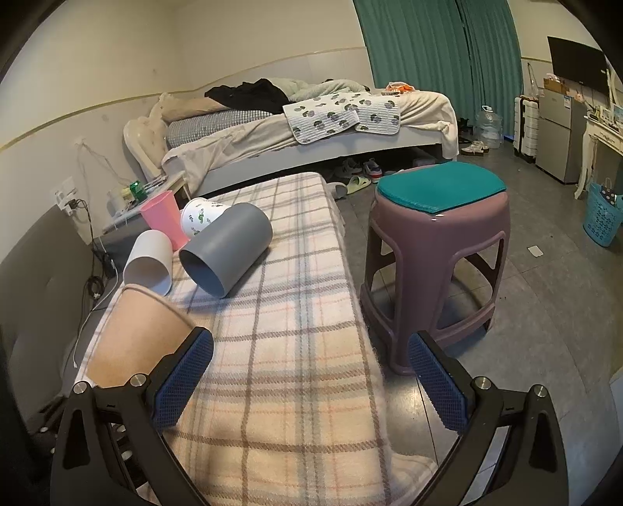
Which of pixel (446, 241) and pixel (235, 159) is at the front, depth-wise? Reply in plain English.

Pixel (446, 241) is nearer the lens.

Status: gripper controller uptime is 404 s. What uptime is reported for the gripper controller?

404 s

i need the depth for pixel (240, 90)
No need to be exact. Reply in plain English.

Roughly 134 cm from the viewpoint.

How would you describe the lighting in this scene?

The room is lit fairly evenly, with no harsh shadows.

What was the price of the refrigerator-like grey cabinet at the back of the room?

I cannot tell its price from the photo.

Work out how far pixel (419, 72) is from the camera's viewpoint. No need to be exact. Reply in plain English.

Estimated at 209 cm.

Say the depth of the purple stool located at (435, 249). No need to be exact. Reply in plain English.

Somewhere near 39 cm.

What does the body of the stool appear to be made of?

It appears to be plastic.

